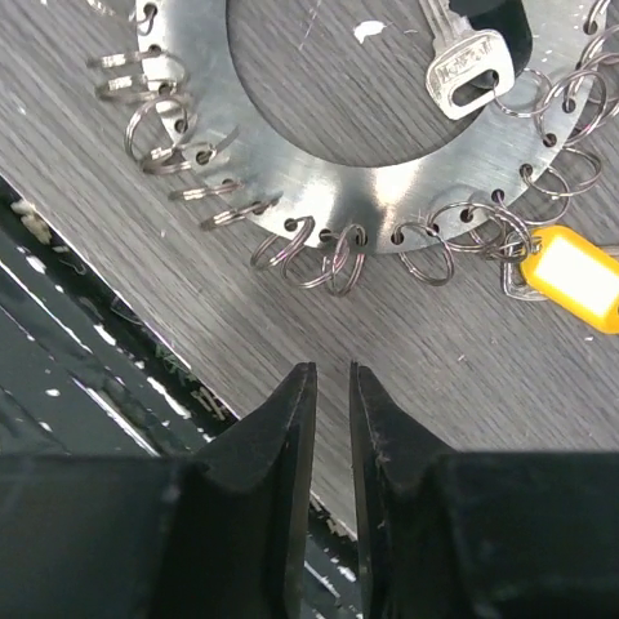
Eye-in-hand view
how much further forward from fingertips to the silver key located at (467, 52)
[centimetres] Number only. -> 7.6
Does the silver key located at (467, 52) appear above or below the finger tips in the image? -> above
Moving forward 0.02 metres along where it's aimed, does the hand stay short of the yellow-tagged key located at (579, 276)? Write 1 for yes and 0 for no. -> 1
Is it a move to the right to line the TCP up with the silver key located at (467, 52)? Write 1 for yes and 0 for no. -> 1
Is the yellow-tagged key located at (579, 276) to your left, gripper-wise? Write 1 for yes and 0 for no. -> 0
